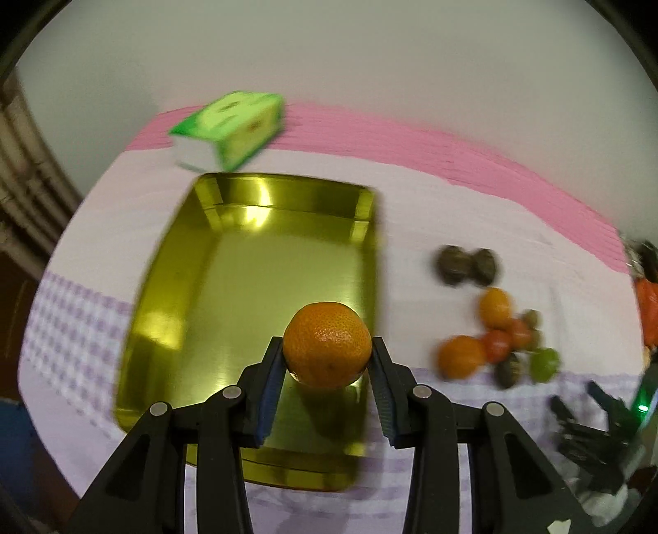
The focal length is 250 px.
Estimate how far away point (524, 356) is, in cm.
19.3
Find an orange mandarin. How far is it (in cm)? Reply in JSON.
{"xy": [327, 343], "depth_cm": 9.9}
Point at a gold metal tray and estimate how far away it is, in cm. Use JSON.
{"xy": [197, 287], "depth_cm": 21.4}
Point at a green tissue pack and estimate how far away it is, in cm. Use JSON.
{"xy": [230, 127], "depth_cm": 23.7}
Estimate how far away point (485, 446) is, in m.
0.052
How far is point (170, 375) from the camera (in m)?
0.178
